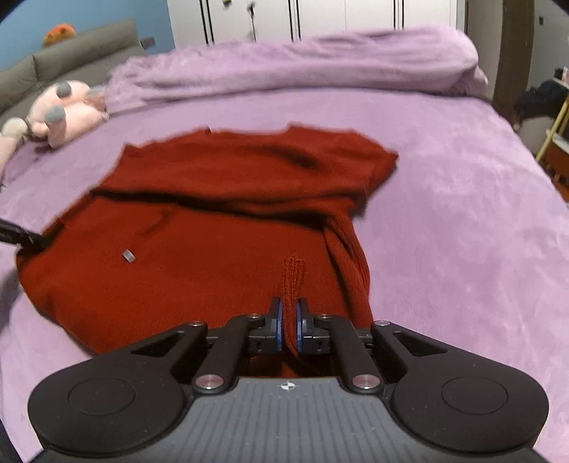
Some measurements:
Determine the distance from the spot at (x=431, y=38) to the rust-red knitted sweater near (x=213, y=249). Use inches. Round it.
34 in
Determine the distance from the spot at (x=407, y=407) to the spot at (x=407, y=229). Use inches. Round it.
9 in
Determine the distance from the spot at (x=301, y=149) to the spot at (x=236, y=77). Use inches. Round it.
20 in
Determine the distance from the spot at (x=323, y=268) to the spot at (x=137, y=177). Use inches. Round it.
11 in
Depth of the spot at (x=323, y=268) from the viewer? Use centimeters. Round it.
22 cm
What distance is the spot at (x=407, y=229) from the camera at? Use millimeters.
243 mm
